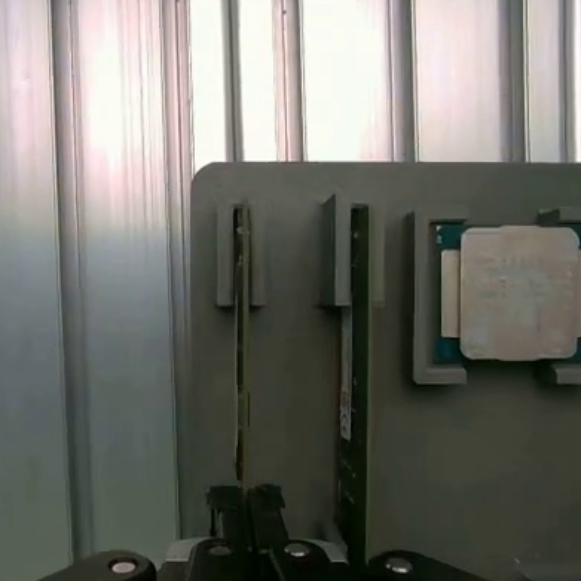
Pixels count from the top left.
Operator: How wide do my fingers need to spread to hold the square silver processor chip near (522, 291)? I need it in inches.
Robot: 1.5
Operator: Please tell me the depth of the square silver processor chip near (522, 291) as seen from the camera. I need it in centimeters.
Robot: 18.6
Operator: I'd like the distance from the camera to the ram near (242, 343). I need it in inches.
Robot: 7.6
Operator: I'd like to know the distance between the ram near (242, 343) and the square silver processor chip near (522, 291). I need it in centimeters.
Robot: 9.1
